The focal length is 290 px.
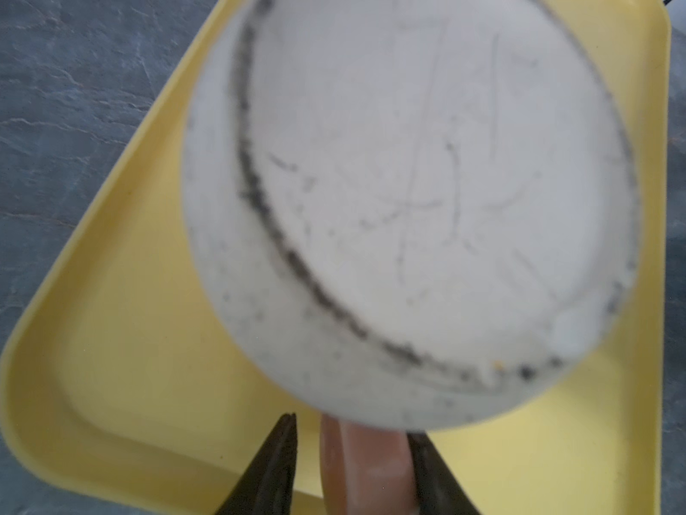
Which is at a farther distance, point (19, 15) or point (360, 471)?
point (19, 15)

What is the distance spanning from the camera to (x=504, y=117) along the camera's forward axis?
0.172ft

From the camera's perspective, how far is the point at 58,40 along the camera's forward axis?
0.127 meters

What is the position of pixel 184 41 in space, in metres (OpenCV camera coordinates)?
(-0.075, -0.096, 0.140)

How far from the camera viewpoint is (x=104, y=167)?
0.121m

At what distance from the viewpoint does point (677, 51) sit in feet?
0.794

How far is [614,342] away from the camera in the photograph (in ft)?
0.525

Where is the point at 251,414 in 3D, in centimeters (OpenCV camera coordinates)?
(-3.6, 5.7, 11.2)

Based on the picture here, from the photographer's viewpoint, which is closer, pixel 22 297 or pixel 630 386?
pixel 22 297

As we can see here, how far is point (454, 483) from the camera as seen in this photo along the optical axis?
0.208 ft

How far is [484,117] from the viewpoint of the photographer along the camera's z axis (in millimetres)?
52

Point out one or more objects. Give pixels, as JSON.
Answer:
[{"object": "mug", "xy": [407, 201]}]

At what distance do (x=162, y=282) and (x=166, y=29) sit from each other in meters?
0.113

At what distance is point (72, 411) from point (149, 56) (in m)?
0.140

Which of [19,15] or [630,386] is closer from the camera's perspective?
[19,15]

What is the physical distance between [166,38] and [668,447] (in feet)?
1.100

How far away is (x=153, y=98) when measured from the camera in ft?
0.431

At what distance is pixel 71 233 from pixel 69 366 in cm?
4.7
